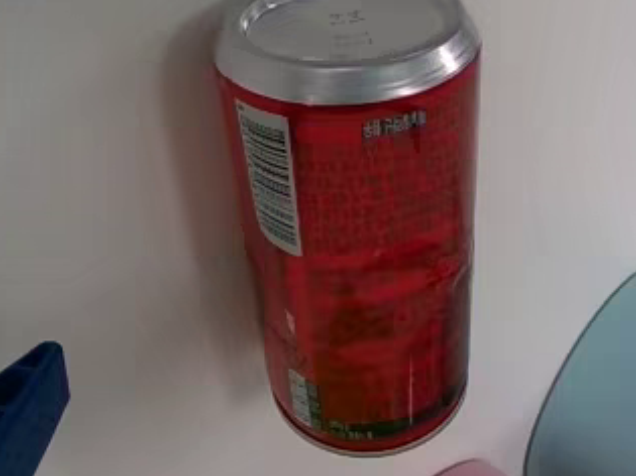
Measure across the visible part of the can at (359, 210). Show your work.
Physical size ≈ 4.8 cm
Endpoints: (241, 210), (471, 210)
Apparent size = 471 - 241 = 230 px
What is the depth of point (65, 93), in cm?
14.6
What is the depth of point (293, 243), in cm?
15.4
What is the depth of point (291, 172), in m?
0.144
